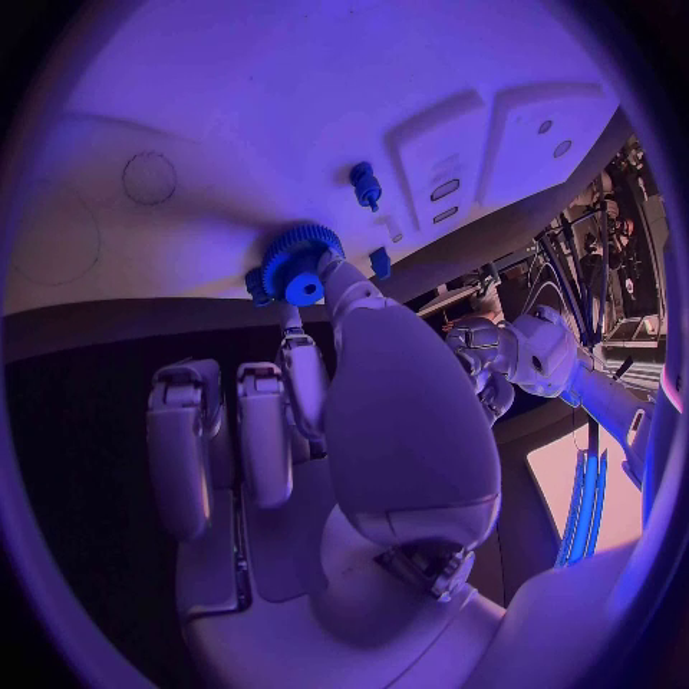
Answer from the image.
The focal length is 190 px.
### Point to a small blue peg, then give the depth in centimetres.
366,185, 8.5 cm

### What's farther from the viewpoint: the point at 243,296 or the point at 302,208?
The point at 243,296

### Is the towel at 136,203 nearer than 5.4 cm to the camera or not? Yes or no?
The camera can't see the towel from here.

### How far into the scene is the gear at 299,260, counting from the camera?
Around 11.9 cm

